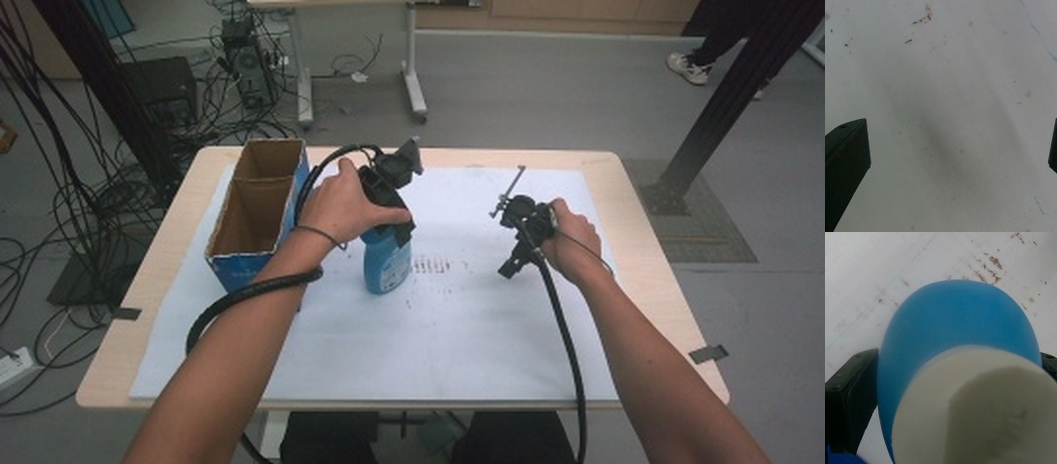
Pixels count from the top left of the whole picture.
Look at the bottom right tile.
pixel column 1008, row 263 distance from viewpoint (m) ... 0.219
viewer distance to pixel column 861, row 381 (m) ... 0.077
pixel column 1046, row 351 z-depth (m) ... 0.232
range to pixel column 887, row 264 (m) ... 0.212
pixel column 873, row 241–pixel column 1046, row 351 distance (m) ... 0.215
pixel column 911, row 287 depth from viewpoint (m) ... 0.215
